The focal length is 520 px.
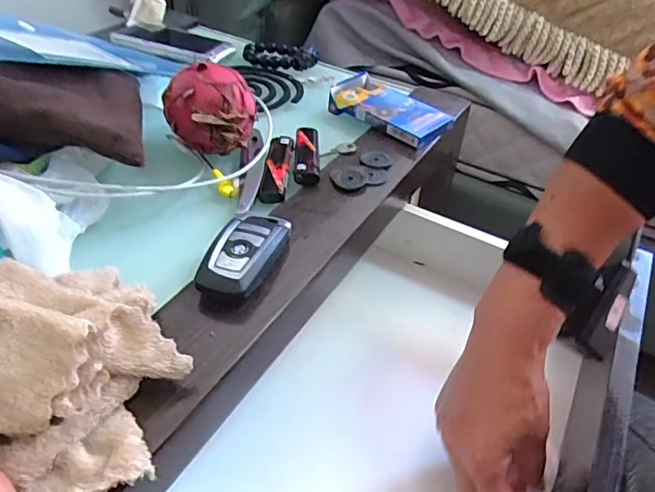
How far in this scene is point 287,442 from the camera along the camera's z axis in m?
0.42

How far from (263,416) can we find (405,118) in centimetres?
28.3

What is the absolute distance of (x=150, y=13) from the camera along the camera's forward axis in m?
0.61

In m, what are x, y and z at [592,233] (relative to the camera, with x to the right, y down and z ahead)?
(0.173, -0.008, 0.328)

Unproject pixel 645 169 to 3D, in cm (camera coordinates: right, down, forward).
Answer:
(19.8, -4.8, 31.0)

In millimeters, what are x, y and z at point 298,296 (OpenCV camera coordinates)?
(-17, 31, 320)

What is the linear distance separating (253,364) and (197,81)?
21.9 centimetres

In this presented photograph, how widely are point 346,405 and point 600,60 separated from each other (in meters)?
0.52

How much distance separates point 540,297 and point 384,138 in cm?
20.4

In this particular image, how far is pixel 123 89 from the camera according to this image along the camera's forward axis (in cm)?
39.9

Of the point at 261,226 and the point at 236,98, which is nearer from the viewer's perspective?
the point at 261,226

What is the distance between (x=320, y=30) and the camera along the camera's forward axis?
2.377 feet

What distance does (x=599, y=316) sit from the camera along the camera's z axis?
1.155 ft

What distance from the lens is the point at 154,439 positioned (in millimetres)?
245

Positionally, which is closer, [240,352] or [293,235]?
[240,352]

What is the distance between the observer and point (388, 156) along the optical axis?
441 mm

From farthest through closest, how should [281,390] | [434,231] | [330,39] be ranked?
[330,39]
[434,231]
[281,390]

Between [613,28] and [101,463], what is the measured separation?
68.8 centimetres

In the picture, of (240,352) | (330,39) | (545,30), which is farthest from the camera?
(330,39)

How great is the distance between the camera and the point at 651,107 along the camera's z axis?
305 mm

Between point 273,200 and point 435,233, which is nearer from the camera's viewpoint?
point 273,200

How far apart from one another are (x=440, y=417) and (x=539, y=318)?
0.10m

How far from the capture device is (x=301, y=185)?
39.7cm
